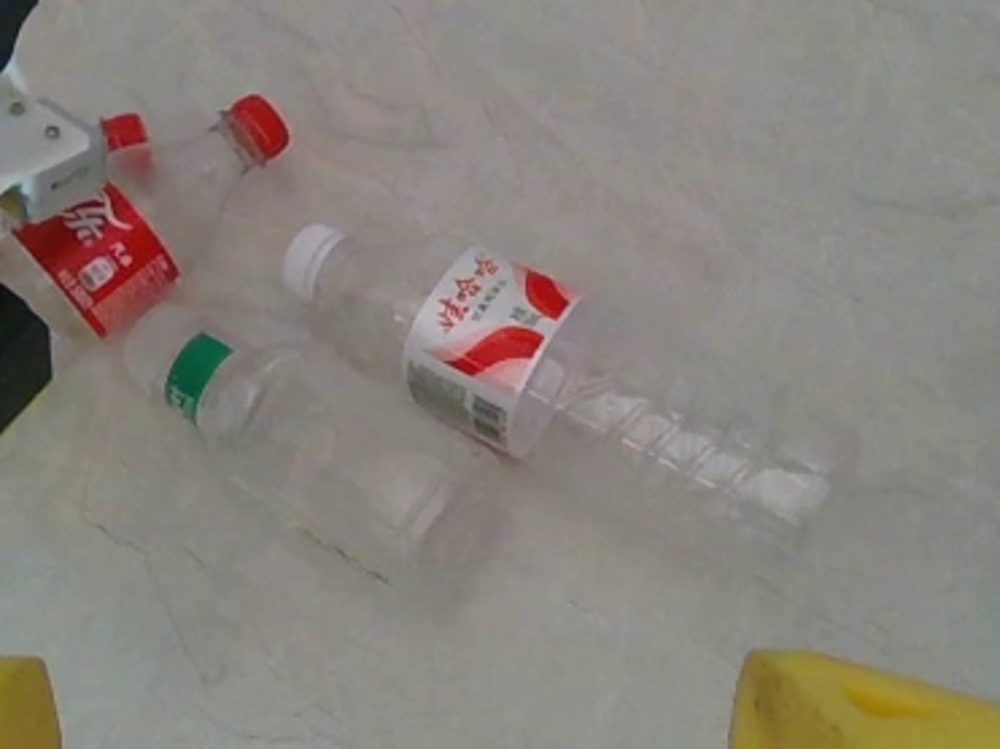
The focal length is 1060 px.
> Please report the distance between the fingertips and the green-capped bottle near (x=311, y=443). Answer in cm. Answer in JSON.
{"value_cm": 29.1}
